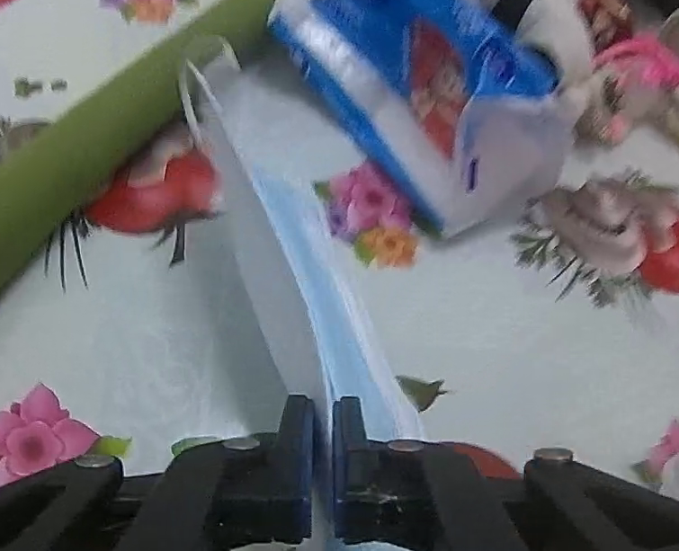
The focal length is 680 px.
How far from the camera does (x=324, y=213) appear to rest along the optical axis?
0.918 ft

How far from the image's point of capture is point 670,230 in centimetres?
32.4

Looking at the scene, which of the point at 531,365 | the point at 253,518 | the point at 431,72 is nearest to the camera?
the point at 253,518

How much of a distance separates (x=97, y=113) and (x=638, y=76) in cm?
29.1

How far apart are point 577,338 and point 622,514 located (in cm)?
20.4

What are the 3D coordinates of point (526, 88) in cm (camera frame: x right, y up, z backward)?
(7.6, 7.6, -26.0)

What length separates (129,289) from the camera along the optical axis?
244 mm

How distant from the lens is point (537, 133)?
273 mm

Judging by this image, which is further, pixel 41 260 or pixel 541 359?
pixel 541 359

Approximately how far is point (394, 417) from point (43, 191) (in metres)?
0.16

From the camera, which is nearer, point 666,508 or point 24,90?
point 666,508

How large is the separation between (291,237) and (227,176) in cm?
2.9

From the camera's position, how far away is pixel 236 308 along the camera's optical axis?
0.25 meters

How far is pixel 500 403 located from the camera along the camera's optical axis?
252 mm

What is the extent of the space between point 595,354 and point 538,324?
0.03m

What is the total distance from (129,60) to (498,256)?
0.20 metres

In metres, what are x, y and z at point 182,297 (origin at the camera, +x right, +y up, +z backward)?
(-0.059, -0.009, -0.248)

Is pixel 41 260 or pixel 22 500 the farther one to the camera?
pixel 41 260

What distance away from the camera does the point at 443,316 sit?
0.880 feet

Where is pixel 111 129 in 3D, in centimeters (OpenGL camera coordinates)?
(-9.2, 5.8, -25.6)

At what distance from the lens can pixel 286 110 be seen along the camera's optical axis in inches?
12.25

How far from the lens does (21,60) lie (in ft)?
0.96

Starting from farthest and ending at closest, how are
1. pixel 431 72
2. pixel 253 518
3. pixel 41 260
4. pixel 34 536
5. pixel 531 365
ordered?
pixel 431 72 > pixel 531 365 > pixel 41 260 > pixel 253 518 > pixel 34 536
